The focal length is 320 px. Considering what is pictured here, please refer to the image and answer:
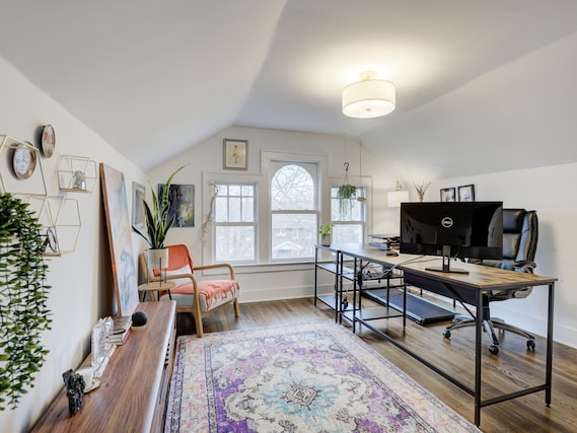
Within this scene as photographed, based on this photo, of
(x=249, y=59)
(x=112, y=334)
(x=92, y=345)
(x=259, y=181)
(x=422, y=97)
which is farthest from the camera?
(x=259, y=181)

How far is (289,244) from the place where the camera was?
4.64 m

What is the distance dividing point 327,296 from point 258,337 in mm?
1551

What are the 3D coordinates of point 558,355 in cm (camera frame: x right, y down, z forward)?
(235, 121, 266)

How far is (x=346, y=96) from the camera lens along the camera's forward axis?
8.19ft

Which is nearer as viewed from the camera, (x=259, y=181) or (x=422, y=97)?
(x=422, y=97)

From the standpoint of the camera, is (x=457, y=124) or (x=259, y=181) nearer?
(x=457, y=124)

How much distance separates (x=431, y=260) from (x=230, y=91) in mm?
2282

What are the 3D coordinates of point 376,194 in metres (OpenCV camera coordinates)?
(1.40, -0.35, 4.93)

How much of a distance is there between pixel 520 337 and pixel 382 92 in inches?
109

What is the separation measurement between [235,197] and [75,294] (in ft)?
9.62

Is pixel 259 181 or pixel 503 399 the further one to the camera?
pixel 259 181

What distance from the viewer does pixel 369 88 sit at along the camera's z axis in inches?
92.9

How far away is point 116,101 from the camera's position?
1617mm

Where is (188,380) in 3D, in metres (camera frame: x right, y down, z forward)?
(-0.73, 1.20, 2.33)

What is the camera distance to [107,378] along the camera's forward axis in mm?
1458

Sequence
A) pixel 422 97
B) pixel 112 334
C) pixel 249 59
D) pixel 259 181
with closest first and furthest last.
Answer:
pixel 112 334, pixel 249 59, pixel 422 97, pixel 259 181

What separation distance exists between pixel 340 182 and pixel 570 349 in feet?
10.4

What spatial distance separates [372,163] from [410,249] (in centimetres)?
273

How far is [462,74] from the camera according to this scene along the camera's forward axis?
257cm

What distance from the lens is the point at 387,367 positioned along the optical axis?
2466 mm

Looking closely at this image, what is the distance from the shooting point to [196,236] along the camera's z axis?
4139 millimetres

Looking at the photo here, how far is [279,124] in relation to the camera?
416 centimetres
